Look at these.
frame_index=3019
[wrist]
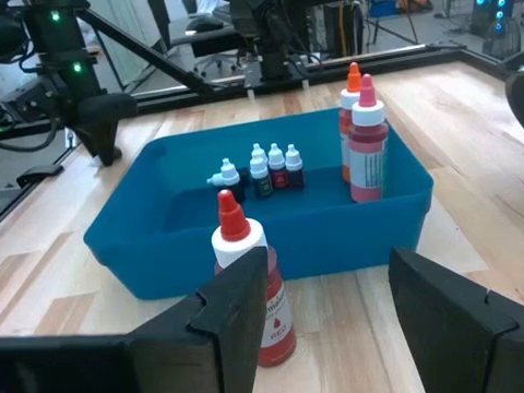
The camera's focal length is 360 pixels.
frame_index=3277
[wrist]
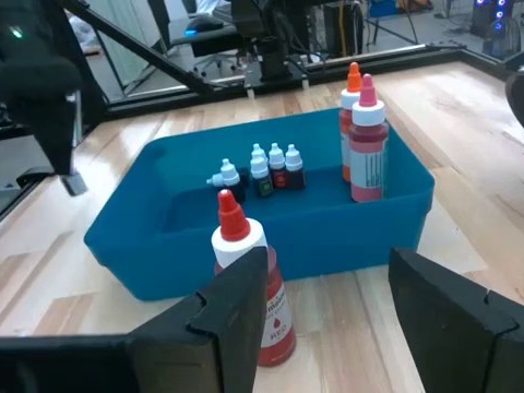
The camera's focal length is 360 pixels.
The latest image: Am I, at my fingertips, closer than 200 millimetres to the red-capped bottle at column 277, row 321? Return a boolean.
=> True
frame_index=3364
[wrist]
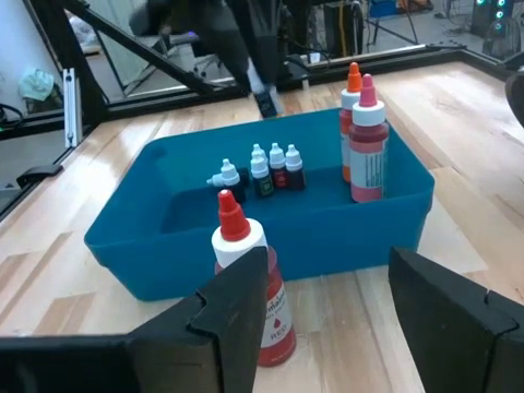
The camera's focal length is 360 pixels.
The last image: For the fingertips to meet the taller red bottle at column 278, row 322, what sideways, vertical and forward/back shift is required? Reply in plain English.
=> 20 millimetres to the left, 84 millimetres down and 72 millimetres forward to reach the taller red bottle at column 278, row 322.
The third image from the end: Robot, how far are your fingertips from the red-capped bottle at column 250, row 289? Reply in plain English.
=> About 36 millimetres from the red-capped bottle at column 250, row 289.
